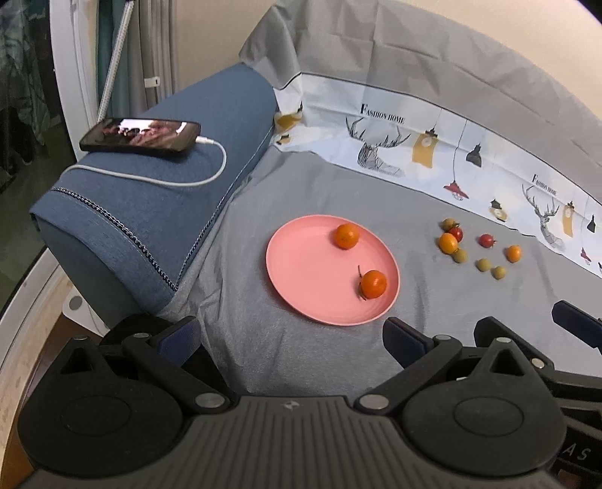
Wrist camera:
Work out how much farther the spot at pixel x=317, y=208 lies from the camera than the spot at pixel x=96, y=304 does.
20.4 centimetres

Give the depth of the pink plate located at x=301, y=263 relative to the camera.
40.3 centimetres

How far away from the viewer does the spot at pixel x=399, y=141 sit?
65.8 centimetres

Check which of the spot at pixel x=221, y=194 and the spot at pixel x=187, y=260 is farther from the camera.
The spot at pixel x=221, y=194

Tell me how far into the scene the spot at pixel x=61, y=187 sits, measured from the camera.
22.3 centimetres

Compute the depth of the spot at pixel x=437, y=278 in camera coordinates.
42.5 centimetres

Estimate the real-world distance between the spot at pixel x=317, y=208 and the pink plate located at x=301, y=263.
13.9 centimetres

